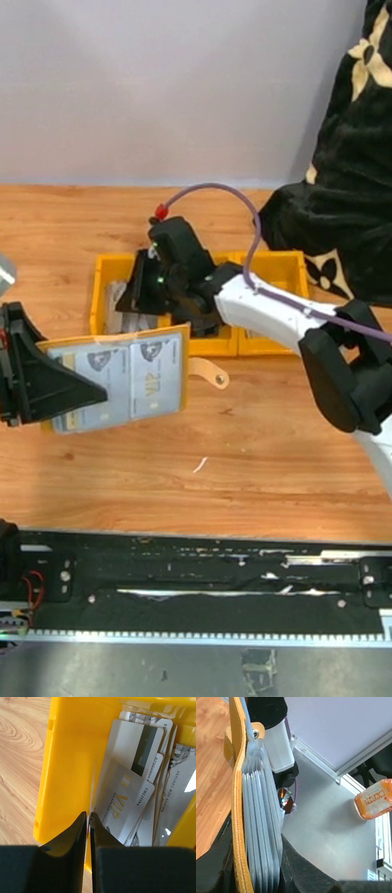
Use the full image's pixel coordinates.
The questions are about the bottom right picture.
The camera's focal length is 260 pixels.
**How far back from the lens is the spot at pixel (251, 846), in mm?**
93 mm.

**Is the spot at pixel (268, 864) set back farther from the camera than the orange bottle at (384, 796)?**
No.

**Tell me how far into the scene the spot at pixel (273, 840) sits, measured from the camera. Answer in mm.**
96 mm.

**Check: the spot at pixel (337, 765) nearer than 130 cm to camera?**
Yes.

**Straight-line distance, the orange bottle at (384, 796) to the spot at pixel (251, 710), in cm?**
65.8 cm.

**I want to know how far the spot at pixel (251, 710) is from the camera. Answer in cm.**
33.4 cm.

